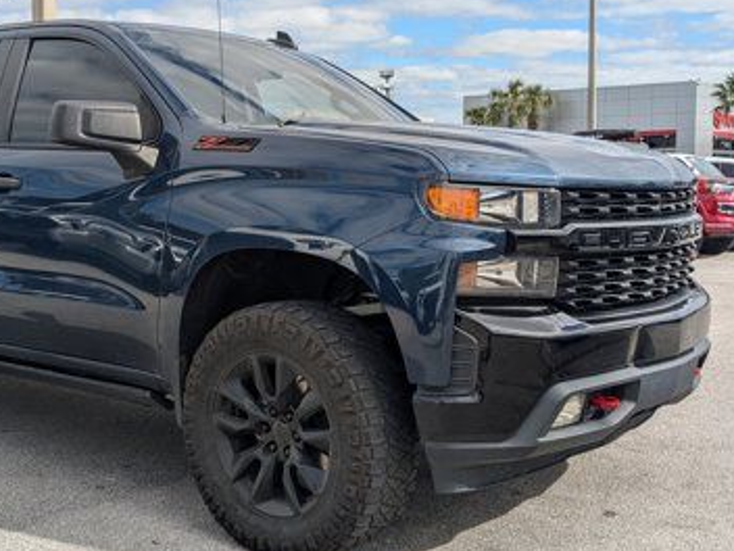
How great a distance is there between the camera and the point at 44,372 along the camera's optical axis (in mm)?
4430

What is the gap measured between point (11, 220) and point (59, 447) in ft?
4.01

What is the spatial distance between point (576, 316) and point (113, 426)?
2.74 m

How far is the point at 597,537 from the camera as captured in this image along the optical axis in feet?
13.3

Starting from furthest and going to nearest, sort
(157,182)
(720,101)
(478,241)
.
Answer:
(720,101) > (157,182) > (478,241)

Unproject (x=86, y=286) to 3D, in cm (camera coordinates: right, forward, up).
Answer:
(-109, 411, -5)

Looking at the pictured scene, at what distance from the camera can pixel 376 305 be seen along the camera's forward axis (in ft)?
12.9

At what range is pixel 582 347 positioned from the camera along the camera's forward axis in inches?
136

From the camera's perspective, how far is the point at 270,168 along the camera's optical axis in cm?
364

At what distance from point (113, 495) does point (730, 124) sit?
62445mm

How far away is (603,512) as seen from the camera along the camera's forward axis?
4.33 metres

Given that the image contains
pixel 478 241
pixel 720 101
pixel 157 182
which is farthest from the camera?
pixel 720 101

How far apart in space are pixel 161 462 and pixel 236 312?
1.35 m

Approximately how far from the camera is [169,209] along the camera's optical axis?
386 cm

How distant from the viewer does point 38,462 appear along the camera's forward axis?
473cm

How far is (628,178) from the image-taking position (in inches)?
149

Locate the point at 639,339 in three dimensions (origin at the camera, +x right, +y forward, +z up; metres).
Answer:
(0.90, 3.70, -0.21)

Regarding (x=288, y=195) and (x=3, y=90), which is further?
(x=3, y=90)

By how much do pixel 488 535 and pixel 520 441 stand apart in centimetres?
79

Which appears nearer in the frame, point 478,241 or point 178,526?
point 478,241

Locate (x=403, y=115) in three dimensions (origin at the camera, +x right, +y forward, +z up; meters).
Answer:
(0.17, 5.20, 0.76)

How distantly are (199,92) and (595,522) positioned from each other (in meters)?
2.24

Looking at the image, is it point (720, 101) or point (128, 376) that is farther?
point (720, 101)
